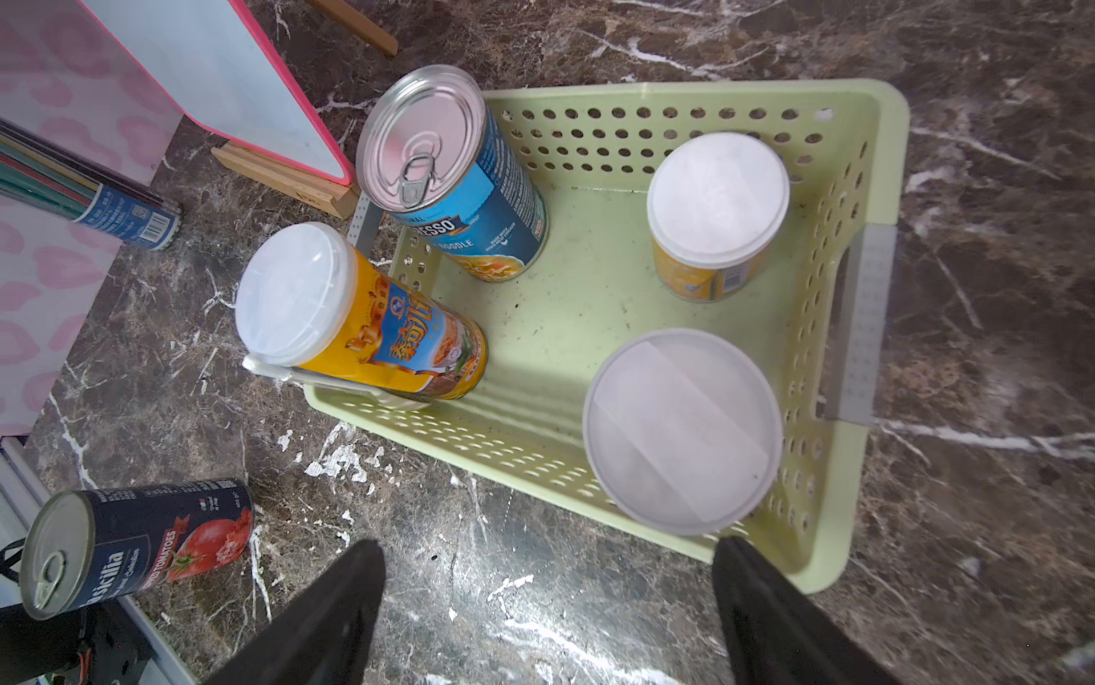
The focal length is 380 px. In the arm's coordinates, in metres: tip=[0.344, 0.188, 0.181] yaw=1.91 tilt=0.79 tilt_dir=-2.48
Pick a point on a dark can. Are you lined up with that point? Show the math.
Dark can: at (116, 540)
Going straight down, the gripper lands at: (603, 516)
Offset right in the picture ≈ -0.336 m
Offset up in the picture ≈ -0.029 m
Picture right, in the arm's axes = (cos(yaw), sin(yaw)) = (cos(1.91), sin(1.91)) = (-0.333, 0.943)
Picture up, in the arm's axes = (-sin(yaw), cos(yaw)) = (-0.943, -0.333)
Move = offset right * picture right + offset up * picture up = -0.336 * (-0.333, 0.943) + (-0.029) * (-0.943, -0.333) = (0.139, -0.307) m
Target = tip + move = (0.344, 0.188) + (0.139, -0.307) = (0.483, -0.119) m
Length of the move = sqrt(0.139^2 + (-0.307)^2) = 0.337 m
Lined up (within 0.02 m)? 0.337 >= 0.02, so no
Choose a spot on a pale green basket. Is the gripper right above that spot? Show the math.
Pale green basket: at (591, 136)
Going straight down, the gripper lands at: (603, 516)
Offset right in the picture ≈ -0.004 m
Offset up in the picture ≈ 0.211 m
Picture right, in the arm's axes = (cos(yaw), sin(yaw)) = (cos(1.91), sin(1.91)) = (-0.333, 0.943)
Picture up, in the arm's axes = (-sin(yaw), cos(yaw)) = (-0.943, -0.333)
Move = offset right * picture right + offset up * picture up = -0.004 * (-0.333, 0.943) + 0.211 * (-0.943, -0.333) = (-0.198, -0.074) m
Target = tip + move = (0.344, 0.188) + (-0.198, -0.074) = (0.146, 0.114) m
Length of the move = sqrt((-0.198)^2 + (-0.074)^2) = 0.211 m
Lined up (within 0.02 m)? 0.211 >= 0.02, so no
